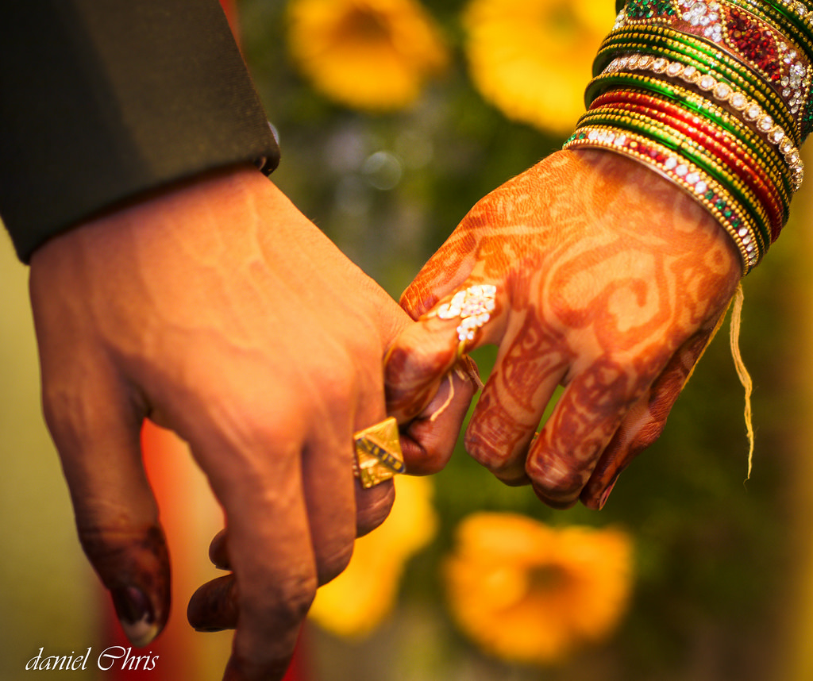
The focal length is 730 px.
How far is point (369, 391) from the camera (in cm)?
19.5
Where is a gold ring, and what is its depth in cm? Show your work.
Position in the image: (378, 453)
Opposite edges: (368, 487), (390, 417)
Apparent size = √((390 - 368)² + (487 - 417)²) = 73 px
Actual size ≈ 2.0 cm
Depth = focal length × actual size / apparent size = 730 × 2.0 / 73 = 20.0 cm
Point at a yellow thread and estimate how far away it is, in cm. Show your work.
Position in the image: (743, 372)
Opposite edges: (737, 287), (749, 478)
Apparent size = √((749 - 737)² + (478 - 287)²) = 191 px
Actual size ≈ 6.4 cm
Depth = focal length × actual size / apparent size = 730 × 6.4 / 191 = 24.5 cm
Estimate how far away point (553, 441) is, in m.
0.218
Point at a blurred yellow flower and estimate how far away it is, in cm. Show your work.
Position in the image: (536, 586)
Opposite edges: (446, 582), (630, 589)
Apparent size = √((630 - 446)² + (589 - 582)²) = 184 px
Actual size ≈ 9.0 cm
Depth = focal length × actual size / apparent size = 730 × 9.0 / 184 = 35.7 cm
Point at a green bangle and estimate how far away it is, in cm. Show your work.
Position in the image: (684, 101)
Opposite edges: (600, 75), (788, 171)
Apparent size = √((788 - 600)² + (171 - 75)²) = 211 px
Actual size ≈ 6.2 cm
Depth = focal length × actual size / apparent size = 730 × 6.2 / 211 = 21.5 cm
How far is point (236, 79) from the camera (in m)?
0.193
